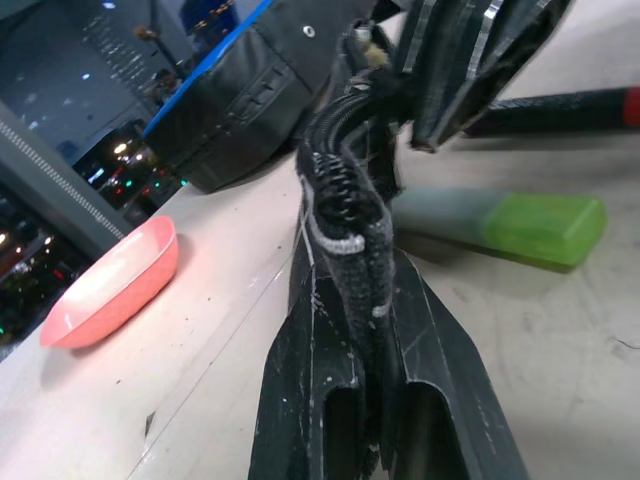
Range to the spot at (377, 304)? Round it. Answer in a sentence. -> The photo places the spot at (377, 304) at a depth of 6 centimetres.
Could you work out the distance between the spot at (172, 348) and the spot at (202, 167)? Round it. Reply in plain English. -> Straight-line distance, the spot at (172, 348) to the spot at (202, 167): 25 centimetres.
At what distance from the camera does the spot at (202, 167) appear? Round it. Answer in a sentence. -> The spot at (202, 167) is at a depth of 45 centimetres.
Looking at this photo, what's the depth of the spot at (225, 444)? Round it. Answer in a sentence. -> The spot at (225, 444) appears at a camera distance of 17 centimetres.
